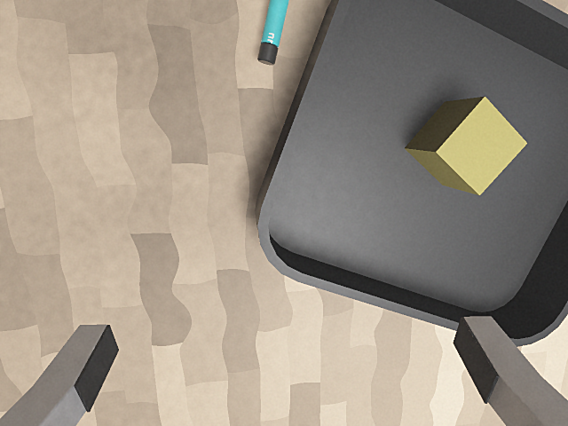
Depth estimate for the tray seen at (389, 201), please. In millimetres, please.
approximately 280 millimetres

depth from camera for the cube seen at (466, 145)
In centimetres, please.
approximately 22.9 centimetres

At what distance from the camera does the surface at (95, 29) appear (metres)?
approximately 0.230 metres

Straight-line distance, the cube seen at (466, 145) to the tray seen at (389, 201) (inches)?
approximately 2.8 inches

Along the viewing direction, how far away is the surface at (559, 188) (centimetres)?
approximately 29.6 centimetres

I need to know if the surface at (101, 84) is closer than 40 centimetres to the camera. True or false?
true

